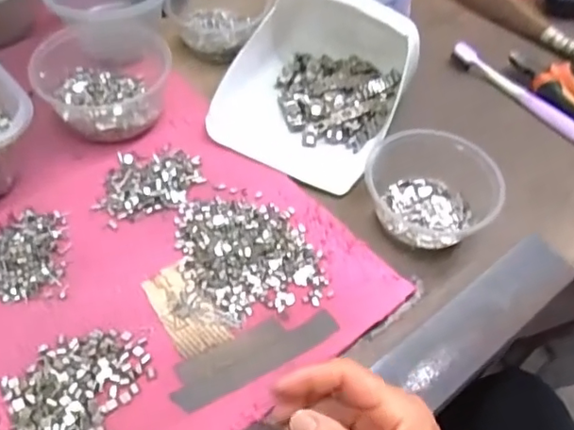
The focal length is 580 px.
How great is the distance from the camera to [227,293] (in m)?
0.42

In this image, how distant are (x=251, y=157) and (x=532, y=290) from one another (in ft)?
0.84

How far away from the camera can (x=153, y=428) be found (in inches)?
14.39

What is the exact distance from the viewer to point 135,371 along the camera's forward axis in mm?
384

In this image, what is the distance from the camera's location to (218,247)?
43.9 cm

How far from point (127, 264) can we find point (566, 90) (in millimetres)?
452

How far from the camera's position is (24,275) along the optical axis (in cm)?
41.7

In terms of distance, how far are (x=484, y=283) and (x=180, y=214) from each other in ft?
0.82

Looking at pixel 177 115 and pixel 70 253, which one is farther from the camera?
pixel 177 115

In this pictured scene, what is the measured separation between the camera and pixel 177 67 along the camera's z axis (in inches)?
23.08

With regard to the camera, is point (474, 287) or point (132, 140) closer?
point (474, 287)

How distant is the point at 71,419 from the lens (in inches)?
14.13

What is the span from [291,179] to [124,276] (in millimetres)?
164

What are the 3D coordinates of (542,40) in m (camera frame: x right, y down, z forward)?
(0.282, -0.193, 0.640)

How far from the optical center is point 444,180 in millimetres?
499

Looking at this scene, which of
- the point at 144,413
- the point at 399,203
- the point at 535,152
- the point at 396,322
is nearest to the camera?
the point at 144,413

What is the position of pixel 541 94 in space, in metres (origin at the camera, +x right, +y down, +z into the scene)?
(0.252, -0.119, 0.573)

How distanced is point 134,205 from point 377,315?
21.1 centimetres

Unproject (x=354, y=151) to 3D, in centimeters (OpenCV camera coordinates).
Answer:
(6.1, -5.8, 52.3)

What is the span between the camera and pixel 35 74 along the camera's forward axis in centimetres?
48.2

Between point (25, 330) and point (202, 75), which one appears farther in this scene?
point (202, 75)

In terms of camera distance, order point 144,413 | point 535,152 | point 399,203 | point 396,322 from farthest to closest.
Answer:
point 535,152, point 399,203, point 396,322, point 144,413

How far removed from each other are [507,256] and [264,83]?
0.911 feet
